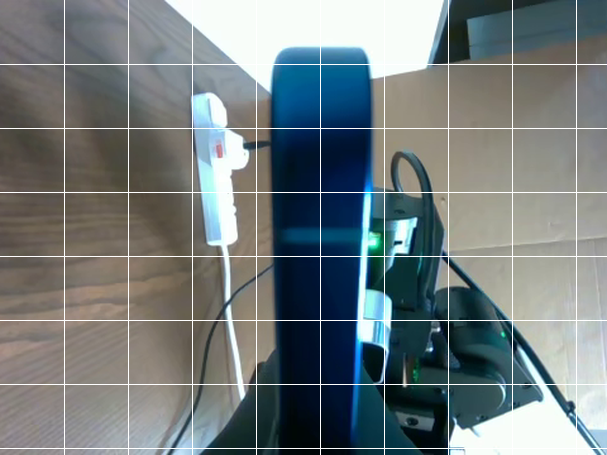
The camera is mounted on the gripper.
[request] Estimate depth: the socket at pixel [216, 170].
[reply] Approximately 0.559 meters.
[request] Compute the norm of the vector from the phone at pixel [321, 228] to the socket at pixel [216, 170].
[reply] Approximately 0.529 meters.
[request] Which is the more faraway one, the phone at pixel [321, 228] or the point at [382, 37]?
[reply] The point at [382, 37].
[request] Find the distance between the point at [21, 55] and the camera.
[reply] Approximately 0.293 meters.
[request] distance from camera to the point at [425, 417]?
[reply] Approximately 0.233 meters.
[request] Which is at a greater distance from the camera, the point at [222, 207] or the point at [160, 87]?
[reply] The point at [222, 207].
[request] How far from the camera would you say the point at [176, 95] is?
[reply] Approximately 0.518 meters.
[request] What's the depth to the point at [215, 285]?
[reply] Approximately 0.574 meters.
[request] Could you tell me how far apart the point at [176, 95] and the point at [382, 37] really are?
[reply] Approximately 0.434 meters.
